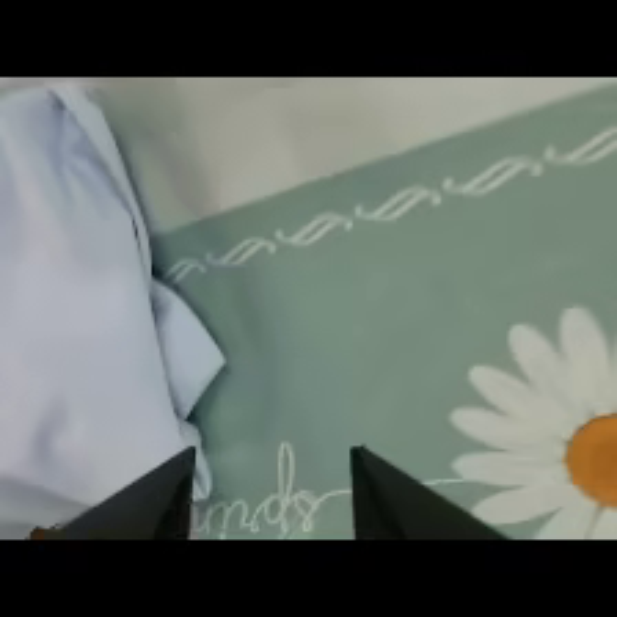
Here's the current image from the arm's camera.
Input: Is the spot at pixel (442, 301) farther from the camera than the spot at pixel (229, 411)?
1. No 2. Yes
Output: 1
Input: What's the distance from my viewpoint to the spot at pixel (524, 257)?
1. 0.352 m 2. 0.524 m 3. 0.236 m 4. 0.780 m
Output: 3
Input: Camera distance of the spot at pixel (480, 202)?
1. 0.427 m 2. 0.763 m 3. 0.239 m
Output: 3
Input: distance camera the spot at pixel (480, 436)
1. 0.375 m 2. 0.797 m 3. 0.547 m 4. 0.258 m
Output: 4
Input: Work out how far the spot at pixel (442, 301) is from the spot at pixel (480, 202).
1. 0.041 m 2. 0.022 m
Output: 1
